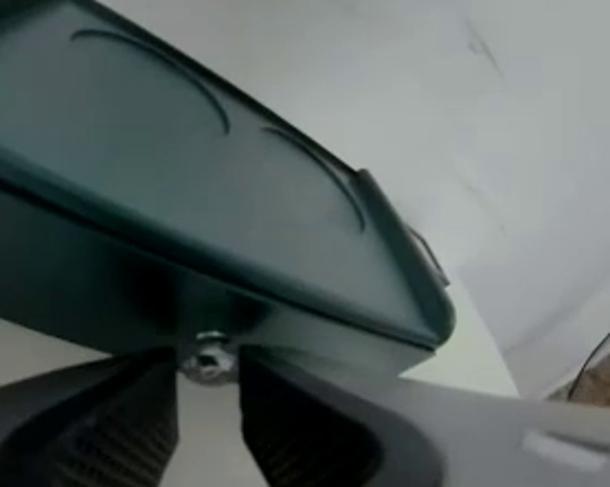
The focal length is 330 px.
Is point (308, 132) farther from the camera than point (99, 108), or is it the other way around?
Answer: Point (308, 132).
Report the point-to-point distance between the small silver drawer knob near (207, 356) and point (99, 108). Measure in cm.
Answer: 8.8 cm.
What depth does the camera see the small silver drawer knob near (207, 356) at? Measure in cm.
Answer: 10.1 cm.
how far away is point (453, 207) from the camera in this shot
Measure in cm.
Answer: 63.8 cm.
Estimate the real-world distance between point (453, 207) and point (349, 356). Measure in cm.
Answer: 55.7 cm.
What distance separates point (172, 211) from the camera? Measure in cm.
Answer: 8.5 cm.
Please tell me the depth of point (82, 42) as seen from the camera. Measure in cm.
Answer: 9.8 cm.
